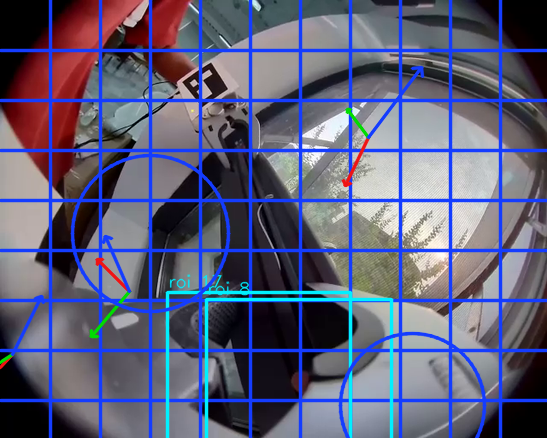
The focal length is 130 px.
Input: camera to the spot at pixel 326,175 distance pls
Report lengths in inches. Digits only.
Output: 21.6
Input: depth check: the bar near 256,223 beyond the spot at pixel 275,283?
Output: Yes
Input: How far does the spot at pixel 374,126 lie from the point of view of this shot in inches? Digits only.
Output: 15.3
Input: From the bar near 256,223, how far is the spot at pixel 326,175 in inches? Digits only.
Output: 20.8
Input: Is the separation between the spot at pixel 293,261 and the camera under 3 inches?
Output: No
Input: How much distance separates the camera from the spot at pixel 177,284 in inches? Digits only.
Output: 20.4
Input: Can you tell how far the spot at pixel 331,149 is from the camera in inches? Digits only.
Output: 20.3
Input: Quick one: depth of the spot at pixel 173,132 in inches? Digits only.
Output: 13.0
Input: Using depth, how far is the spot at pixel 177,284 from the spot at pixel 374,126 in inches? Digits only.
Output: 45.1
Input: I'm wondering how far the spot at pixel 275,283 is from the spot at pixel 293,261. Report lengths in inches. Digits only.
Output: 1.0
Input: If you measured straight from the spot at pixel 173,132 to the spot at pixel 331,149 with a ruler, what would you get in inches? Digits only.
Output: 24.6
